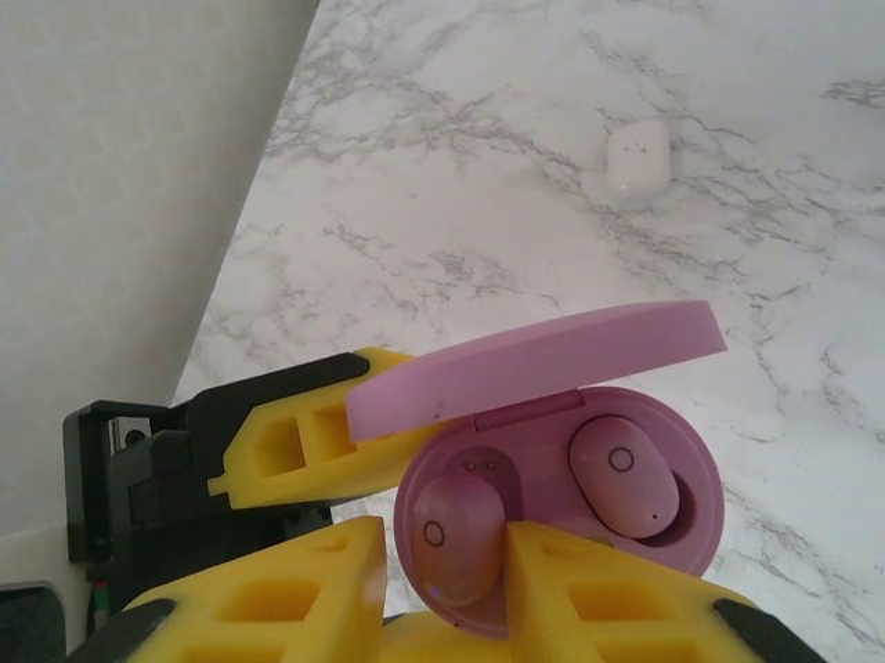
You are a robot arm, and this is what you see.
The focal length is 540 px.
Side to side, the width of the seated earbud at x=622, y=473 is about 14 mm.
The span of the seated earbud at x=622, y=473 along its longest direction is 21 mm.
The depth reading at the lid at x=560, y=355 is 68 mm.
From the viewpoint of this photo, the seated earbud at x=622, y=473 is 91 mm away.
